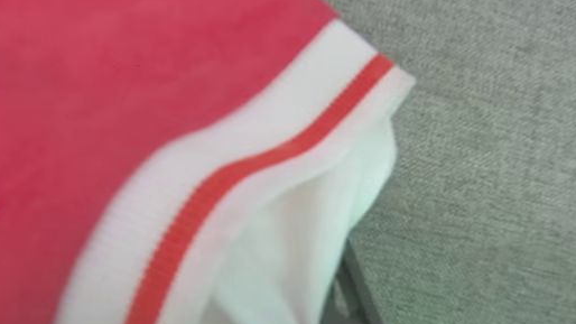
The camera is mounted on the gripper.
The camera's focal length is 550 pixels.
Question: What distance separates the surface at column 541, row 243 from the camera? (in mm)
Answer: 145

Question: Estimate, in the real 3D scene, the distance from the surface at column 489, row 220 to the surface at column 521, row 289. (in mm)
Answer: 19

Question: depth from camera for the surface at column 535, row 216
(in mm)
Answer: 146

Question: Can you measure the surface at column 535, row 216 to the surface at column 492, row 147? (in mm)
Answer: 21

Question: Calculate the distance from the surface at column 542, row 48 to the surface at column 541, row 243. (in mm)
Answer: 54

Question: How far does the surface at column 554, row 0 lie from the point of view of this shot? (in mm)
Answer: 157

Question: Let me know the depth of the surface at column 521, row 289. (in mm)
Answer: 143

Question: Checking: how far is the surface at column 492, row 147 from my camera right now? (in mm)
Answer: 148

